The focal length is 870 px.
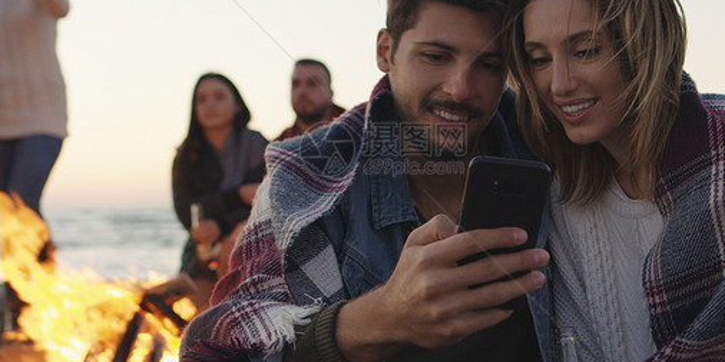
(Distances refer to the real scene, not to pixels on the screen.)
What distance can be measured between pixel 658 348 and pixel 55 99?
13.9 feet

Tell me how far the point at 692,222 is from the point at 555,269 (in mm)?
421

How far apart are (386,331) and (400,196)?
65cm

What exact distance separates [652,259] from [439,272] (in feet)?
2.22

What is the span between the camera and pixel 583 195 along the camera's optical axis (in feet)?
7.49

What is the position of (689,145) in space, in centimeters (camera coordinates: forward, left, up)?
(207, -79, 9)

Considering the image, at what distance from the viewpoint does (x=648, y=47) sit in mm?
2152

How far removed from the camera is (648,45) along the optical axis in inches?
84.8

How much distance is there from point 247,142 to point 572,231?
3.50 m

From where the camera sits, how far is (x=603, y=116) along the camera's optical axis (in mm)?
2199

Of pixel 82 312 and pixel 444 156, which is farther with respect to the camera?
pixel 82 312

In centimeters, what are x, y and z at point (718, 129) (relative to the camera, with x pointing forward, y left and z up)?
(206, -85, 12)

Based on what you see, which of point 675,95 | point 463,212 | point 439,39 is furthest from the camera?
point 439,39

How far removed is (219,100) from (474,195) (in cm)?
400

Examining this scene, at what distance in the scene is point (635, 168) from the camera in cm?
220

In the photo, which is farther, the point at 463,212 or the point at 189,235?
the point at 189,235

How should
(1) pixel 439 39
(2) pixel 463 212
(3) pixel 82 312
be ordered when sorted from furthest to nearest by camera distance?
(3) pixel 82 312 > (1) pixel 439 39 > (2) pixel 463 212

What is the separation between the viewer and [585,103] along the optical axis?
2.21 m

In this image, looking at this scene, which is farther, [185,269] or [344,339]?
[185,269]

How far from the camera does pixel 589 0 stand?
7.24 feet

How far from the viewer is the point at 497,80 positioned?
2.58 metres

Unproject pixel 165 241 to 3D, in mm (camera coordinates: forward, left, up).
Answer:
(23099, 5183, -1578)

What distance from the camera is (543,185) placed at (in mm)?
1822
